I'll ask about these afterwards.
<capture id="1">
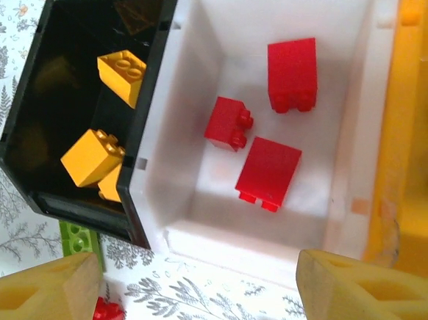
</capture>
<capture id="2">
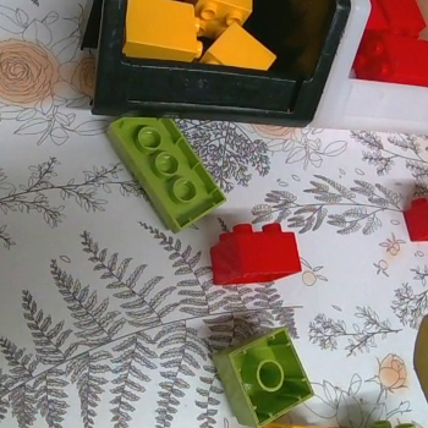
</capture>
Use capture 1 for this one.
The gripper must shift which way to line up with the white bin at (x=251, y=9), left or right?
right

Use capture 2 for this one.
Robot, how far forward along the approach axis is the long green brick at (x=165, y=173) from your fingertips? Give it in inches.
5.8

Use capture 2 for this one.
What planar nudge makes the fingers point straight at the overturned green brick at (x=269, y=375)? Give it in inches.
right by 1.7 and down by 4.1

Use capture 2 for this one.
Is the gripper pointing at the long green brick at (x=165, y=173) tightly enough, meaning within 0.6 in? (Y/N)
N.

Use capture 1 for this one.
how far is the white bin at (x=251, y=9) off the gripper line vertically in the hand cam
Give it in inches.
up by 3.1

